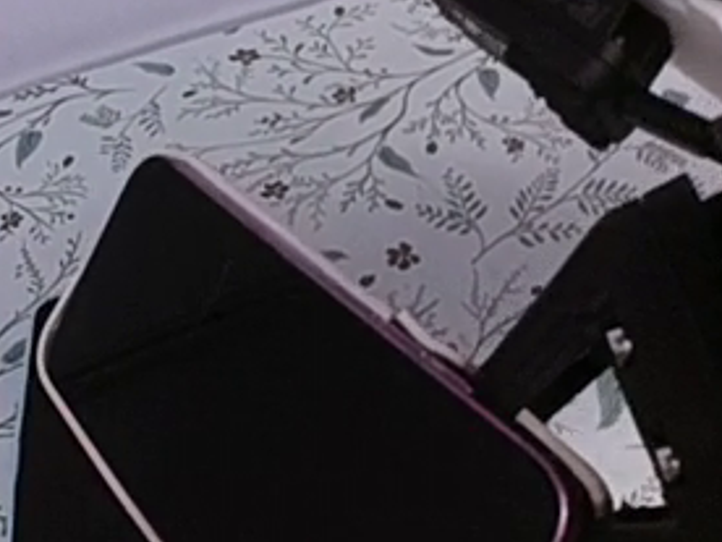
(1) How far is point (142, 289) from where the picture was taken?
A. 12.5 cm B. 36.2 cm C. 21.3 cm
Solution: C
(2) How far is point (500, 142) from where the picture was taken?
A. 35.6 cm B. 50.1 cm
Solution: B
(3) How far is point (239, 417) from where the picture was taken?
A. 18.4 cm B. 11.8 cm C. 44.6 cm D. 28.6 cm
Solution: A
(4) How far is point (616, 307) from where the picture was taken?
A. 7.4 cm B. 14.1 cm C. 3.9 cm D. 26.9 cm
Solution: B
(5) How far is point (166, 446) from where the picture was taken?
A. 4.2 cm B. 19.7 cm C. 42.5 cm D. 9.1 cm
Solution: B
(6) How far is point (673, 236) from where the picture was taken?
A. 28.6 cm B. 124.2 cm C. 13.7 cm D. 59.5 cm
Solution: C
